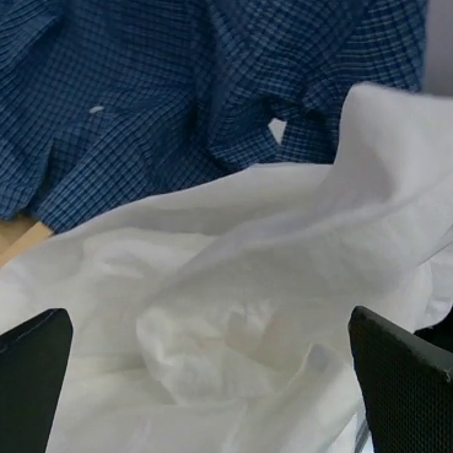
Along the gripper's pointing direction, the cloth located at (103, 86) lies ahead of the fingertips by 38 cm.
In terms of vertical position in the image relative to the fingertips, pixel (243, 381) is further down.
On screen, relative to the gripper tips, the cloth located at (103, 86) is higher.
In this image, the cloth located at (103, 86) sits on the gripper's left.
